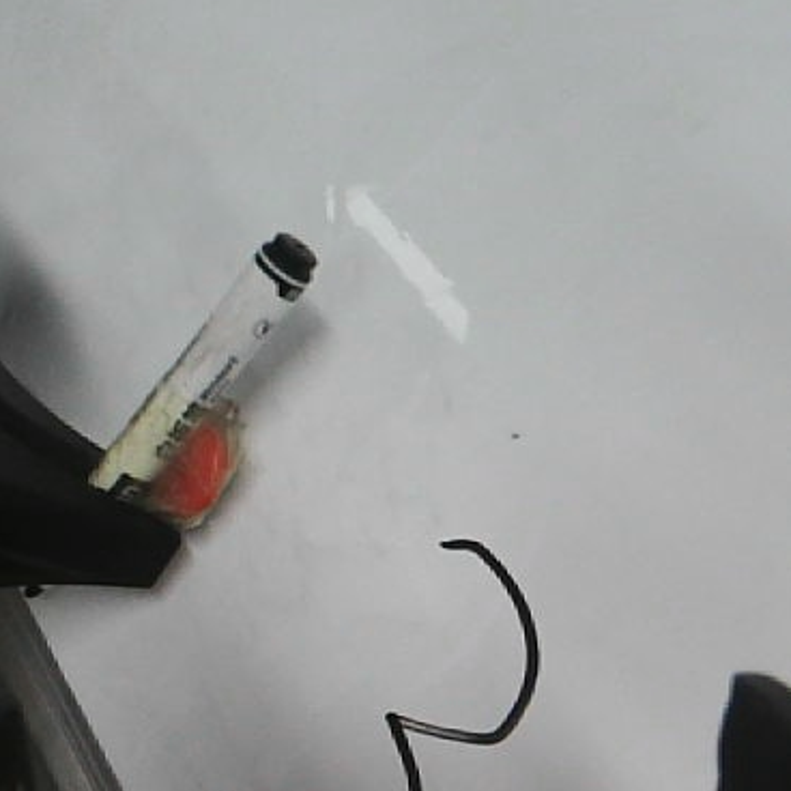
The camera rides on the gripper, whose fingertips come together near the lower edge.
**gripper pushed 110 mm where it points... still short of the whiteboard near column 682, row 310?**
Yes.

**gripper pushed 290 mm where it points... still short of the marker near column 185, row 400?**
No.

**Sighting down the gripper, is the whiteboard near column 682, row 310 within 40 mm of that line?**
No.

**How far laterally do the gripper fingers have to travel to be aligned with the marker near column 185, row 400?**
Left 5.2 cm.

